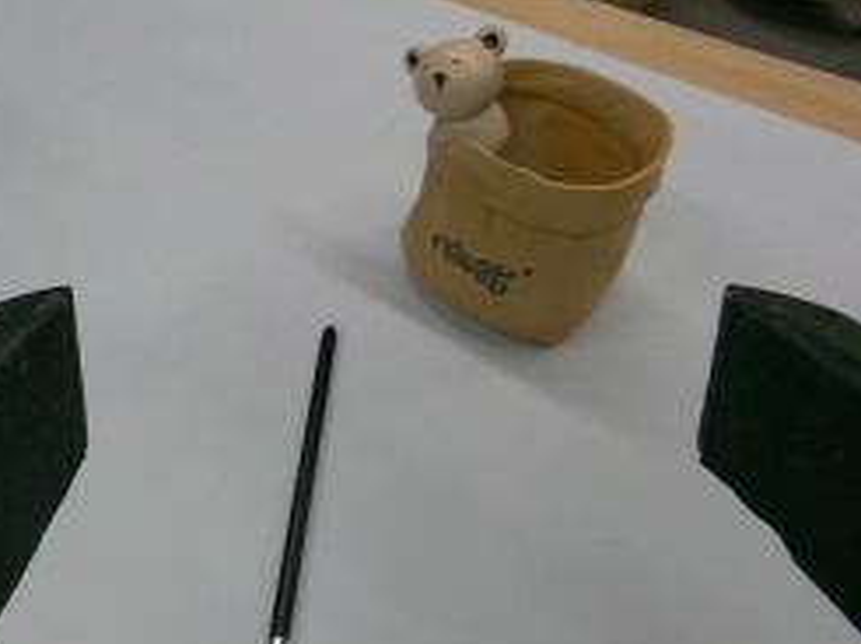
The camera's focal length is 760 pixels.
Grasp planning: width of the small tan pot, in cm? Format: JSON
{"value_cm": 7.3}
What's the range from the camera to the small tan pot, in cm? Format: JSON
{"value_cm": 24.6}
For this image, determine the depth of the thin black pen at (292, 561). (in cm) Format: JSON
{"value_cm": 22.5}
